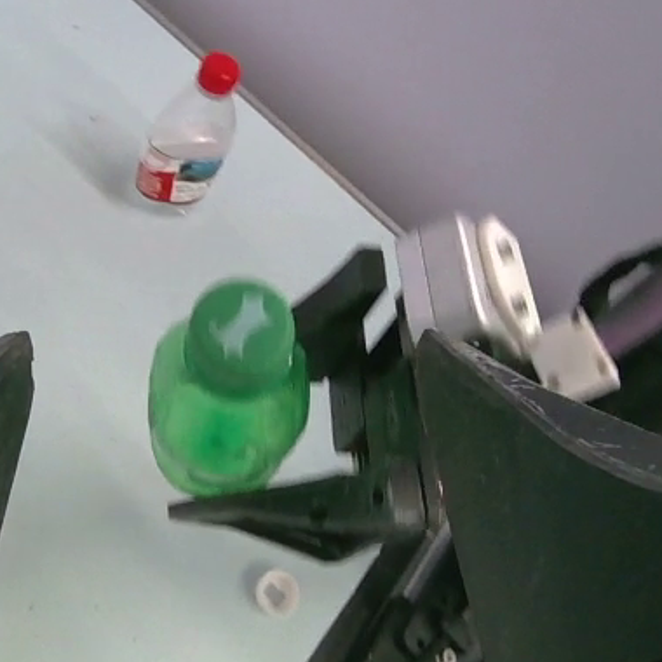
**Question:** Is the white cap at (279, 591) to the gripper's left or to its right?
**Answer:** right

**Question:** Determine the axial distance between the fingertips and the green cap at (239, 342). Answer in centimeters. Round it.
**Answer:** 2

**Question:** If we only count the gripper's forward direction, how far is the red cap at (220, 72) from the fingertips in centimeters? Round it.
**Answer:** 37

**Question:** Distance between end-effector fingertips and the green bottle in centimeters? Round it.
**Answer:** 4

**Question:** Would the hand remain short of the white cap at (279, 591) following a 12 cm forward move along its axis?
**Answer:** no

